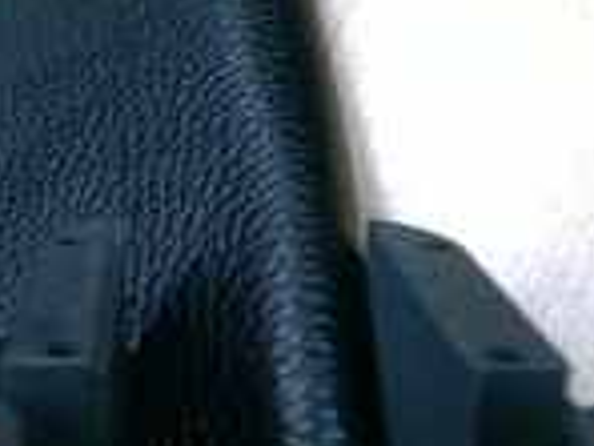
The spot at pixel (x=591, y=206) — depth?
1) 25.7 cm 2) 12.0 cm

2) 12.0 cm

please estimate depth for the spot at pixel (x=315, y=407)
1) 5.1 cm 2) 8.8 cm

2) 8.8 cm

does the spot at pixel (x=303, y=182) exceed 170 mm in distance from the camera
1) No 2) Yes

1) No

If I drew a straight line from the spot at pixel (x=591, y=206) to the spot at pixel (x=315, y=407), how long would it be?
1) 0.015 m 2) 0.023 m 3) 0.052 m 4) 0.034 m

3) 0.052 m

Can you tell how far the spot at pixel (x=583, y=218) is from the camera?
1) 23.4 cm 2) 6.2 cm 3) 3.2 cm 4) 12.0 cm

4) 12.0 cm

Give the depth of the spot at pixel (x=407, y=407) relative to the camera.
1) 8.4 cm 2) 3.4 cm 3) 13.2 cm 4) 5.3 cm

1) 8.4 cm

